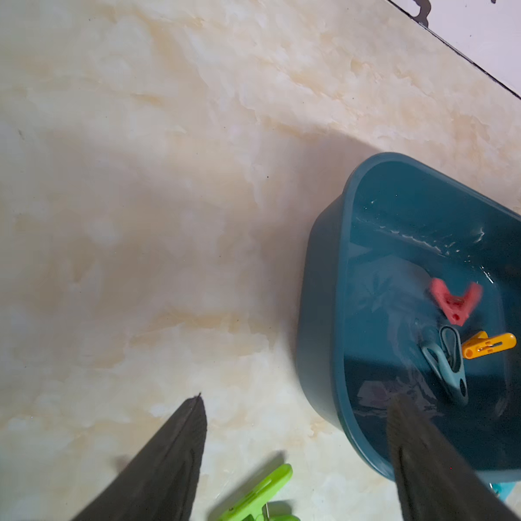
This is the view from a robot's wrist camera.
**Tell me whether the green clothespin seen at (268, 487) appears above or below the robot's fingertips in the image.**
Below

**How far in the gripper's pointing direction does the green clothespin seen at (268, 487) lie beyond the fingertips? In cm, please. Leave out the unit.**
2.3

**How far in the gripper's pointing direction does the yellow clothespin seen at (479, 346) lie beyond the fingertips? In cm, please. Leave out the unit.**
12.3

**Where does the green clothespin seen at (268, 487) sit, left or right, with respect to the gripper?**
left

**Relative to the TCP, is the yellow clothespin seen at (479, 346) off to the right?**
Yes

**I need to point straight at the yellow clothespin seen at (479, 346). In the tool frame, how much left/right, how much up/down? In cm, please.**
right: 15.9, down: 9.0

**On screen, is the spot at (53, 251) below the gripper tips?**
No

